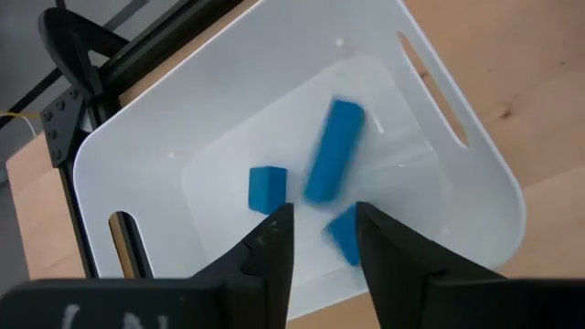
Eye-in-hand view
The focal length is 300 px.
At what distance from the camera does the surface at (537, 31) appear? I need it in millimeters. The camera is 162 millimeters from the surface at (537, 31).
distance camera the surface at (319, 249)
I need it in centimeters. I'd say 19.8 centimeters.
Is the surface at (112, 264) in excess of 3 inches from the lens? yep
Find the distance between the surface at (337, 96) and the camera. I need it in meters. It's 0.200 meters away.
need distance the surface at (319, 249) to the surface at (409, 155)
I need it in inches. Estimated: 3.3 inches.
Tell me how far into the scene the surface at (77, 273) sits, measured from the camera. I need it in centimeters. I'd estimate 28.5 centimeters.
